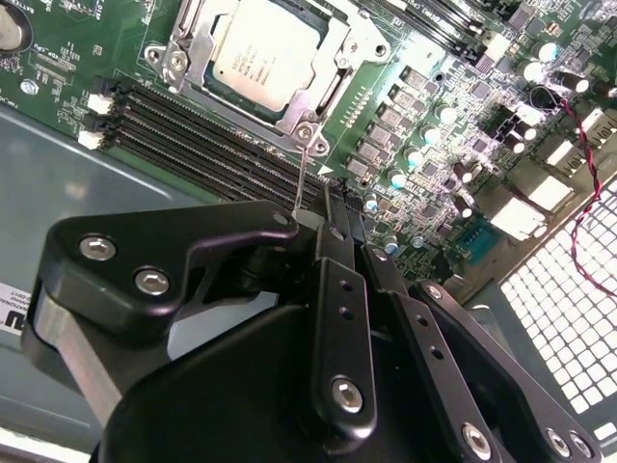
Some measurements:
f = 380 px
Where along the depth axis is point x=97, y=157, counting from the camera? Approximately 0.208 m.
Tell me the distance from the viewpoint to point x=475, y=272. Approximately 0.224 m.
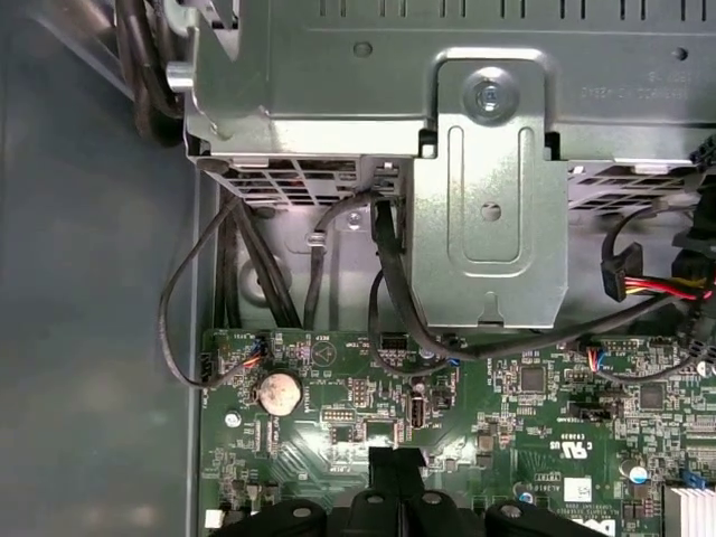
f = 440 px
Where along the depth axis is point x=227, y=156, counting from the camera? Approximately 0.143 m.
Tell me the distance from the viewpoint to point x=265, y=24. Approximately 0.135 m.
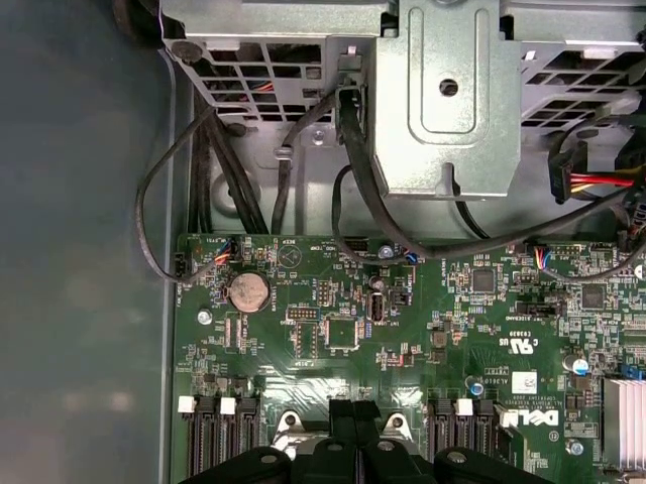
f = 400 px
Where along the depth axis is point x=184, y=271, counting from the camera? Approximately 0.204 m.
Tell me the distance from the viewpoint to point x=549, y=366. Approximately 0.208 m.
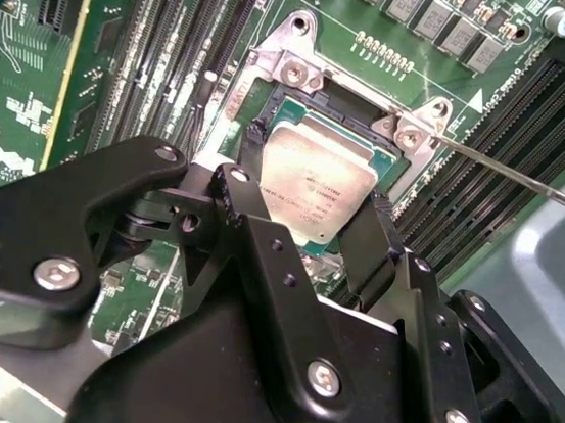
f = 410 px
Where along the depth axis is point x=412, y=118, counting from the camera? Approximately 0.137 m.
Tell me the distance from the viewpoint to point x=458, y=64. Approximately 0.132 m.
